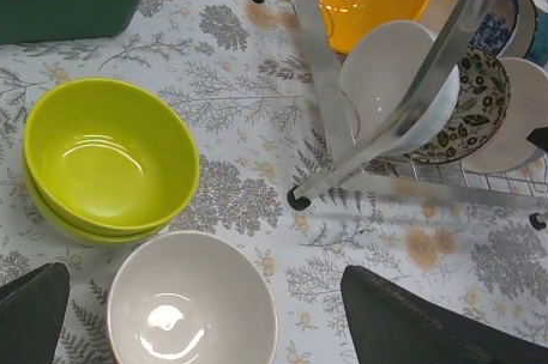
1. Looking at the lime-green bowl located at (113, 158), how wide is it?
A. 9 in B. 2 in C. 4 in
C
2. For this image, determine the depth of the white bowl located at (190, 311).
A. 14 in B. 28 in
A
